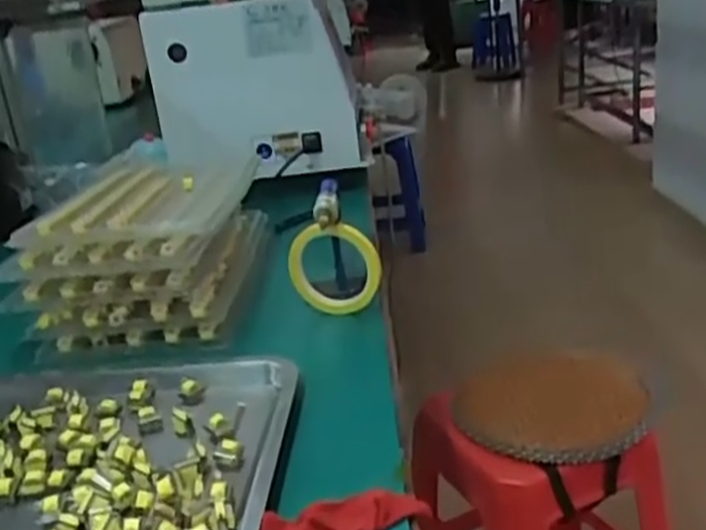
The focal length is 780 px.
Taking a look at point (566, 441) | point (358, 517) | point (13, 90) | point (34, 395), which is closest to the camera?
point (358, 517)

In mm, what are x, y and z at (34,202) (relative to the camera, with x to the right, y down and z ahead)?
(-486, -96, 1185)

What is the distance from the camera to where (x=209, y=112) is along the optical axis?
4.070 feet

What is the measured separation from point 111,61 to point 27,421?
1.817 metres

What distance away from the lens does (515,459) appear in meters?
1.028

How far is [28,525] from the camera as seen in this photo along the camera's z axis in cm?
56.1

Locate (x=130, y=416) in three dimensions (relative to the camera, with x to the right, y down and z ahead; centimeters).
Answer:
(-19.2, 13.1, 67.1)

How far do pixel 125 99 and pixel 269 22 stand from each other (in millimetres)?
1434

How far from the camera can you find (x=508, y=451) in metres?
1.048

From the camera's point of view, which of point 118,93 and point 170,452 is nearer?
point 170,452

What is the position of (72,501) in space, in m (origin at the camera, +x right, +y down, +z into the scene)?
(-0.202, 0.170, 0.557)

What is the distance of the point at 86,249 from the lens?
0.772 m

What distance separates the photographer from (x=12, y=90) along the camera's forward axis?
132.0cm

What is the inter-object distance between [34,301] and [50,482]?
245 mm

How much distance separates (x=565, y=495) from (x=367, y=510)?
58.4 centimetres

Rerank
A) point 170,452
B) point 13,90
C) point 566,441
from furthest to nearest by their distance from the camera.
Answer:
point 13,90, point 566,441, point 170,452

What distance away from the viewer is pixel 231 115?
123.9cm

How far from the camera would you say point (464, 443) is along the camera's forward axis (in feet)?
3.607

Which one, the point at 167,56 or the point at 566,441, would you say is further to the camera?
the point at 167,56

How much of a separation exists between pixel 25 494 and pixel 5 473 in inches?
1.26

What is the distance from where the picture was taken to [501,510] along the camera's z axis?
3.360 feet

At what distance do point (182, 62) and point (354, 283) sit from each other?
47.6 cm

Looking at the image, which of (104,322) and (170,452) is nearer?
(170,452)
